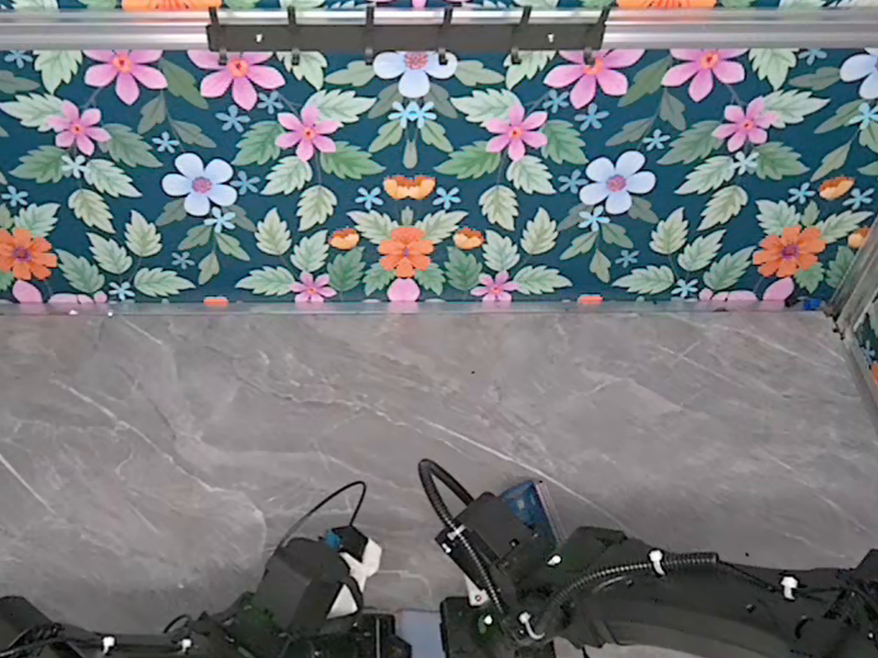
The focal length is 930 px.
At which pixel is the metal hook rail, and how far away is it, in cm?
(370, 40), 94.4 cm
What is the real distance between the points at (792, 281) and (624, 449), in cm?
37.5
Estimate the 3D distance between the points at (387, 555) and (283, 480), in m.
0.15
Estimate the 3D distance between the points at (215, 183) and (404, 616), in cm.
55.5
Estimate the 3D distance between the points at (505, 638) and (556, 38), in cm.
58.6
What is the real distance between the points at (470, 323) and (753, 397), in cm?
36.1
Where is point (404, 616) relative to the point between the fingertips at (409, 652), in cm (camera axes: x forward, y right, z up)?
3.3, -0.3, 2.7
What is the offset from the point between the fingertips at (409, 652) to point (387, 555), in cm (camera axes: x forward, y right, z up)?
10.0, -1.8, 7.7
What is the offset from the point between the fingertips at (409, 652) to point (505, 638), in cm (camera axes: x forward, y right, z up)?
-13.0, 7.4, 4.7
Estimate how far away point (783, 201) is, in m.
1.15
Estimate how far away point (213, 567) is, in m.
0.99
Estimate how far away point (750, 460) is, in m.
1.08
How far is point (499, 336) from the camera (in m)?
1.20
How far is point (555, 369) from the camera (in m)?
1.17
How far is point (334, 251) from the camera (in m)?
1.20
